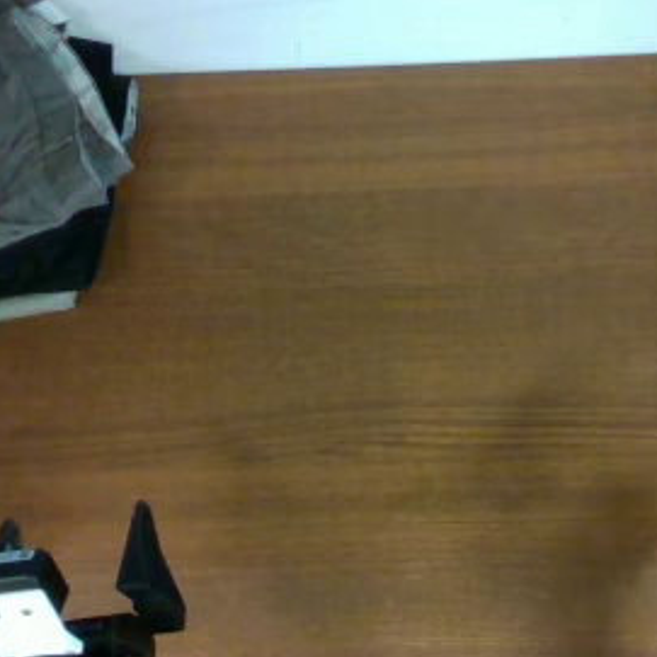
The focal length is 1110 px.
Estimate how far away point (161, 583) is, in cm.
74.8
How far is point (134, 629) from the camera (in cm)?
72.9
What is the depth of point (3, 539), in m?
0.76
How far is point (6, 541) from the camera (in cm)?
76.1
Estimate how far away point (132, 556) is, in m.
0.71
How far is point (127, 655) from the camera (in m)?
0.73
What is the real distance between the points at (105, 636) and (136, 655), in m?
0.05
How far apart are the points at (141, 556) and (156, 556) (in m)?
0.04
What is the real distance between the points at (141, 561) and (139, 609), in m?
0.03
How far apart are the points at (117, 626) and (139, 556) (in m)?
0.05
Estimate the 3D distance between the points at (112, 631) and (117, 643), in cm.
2.1
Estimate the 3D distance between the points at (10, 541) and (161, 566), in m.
0.11
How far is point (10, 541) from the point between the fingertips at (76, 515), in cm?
5.0
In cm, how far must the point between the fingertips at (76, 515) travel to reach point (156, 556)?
6.6
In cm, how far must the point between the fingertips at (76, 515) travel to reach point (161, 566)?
7.2
